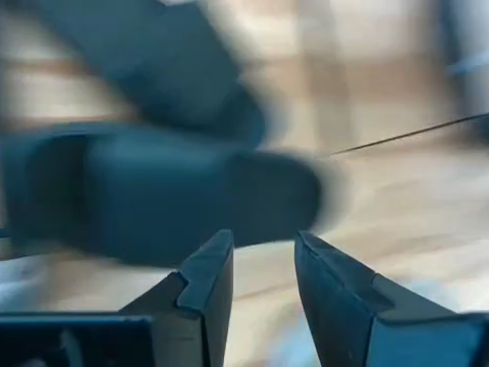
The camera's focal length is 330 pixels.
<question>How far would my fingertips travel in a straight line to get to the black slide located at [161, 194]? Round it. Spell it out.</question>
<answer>five inches</answer>
